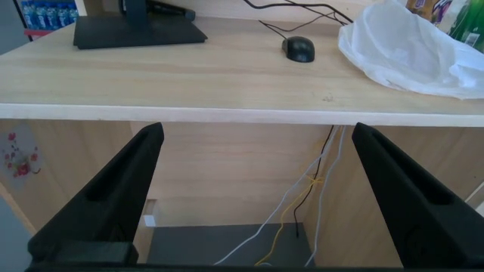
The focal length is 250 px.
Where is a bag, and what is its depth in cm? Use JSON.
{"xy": [409, 49], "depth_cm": 33.7}
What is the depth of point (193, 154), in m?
0.92
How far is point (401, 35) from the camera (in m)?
0.35
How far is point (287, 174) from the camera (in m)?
1.02
